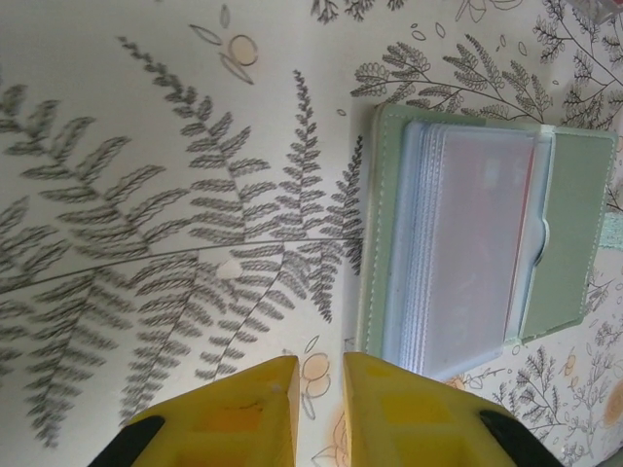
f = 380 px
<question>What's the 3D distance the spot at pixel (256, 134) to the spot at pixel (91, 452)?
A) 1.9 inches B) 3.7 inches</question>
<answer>B)</answer>
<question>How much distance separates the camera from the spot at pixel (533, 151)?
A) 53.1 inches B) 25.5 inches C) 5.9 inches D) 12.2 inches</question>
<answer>C)</answer>
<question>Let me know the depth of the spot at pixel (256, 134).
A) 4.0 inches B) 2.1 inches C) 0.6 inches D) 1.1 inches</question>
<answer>A)</answer>
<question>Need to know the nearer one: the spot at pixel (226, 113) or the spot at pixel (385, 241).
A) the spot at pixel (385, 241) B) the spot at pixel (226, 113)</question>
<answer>B)</answer>
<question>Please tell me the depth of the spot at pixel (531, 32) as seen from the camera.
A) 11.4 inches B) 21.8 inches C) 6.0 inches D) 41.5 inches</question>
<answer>C)</answer>
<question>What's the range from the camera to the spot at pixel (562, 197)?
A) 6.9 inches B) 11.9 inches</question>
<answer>A)</answer>
